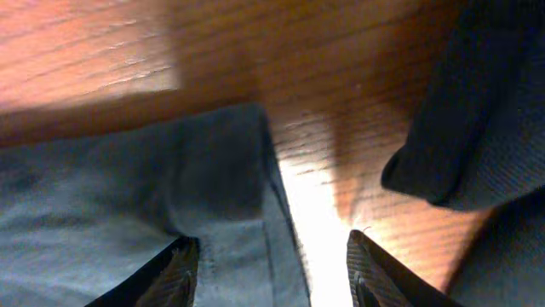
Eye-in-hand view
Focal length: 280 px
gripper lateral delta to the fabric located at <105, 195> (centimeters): 5.5 to the left
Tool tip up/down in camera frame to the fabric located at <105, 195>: up
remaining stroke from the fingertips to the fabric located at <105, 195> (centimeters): 0.5
